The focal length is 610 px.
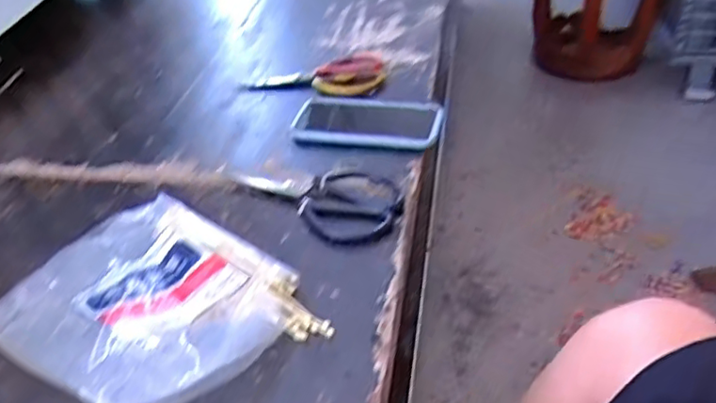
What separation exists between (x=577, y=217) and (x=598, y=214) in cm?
4.5

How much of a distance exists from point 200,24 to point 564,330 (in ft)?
2.971

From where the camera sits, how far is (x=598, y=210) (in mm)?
1378

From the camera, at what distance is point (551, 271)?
4.156 ft

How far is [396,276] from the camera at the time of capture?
532 mm

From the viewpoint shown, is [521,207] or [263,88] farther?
[521,207]

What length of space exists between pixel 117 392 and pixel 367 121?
472 mm

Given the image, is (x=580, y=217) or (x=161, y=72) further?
(x=580, y=217)

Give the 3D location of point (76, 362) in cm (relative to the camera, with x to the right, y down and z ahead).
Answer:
(-20.6, 11.7, 43.8)

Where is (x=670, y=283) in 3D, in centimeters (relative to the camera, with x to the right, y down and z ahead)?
(59.8, 15.8, 119.6)

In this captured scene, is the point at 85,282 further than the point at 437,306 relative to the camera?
No

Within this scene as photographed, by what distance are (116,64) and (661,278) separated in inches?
42.40

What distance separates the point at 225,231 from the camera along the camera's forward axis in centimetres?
57.7

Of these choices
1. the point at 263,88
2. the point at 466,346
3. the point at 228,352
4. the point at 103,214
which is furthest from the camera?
the point at 466,346

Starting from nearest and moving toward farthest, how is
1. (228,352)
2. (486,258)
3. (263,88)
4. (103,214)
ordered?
(228,352), (103,214), (263,88), (486,258)

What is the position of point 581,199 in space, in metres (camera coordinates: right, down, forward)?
(0.517, -0.005, 1.438)

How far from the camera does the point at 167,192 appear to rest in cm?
63.9

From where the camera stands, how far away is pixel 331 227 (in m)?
0.586

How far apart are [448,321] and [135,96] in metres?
0.700

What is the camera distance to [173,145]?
2.598 ft

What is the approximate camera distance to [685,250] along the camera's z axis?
133.8 centimetres

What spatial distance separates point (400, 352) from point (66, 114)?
1.888 feet

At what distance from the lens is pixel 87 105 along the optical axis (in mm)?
818
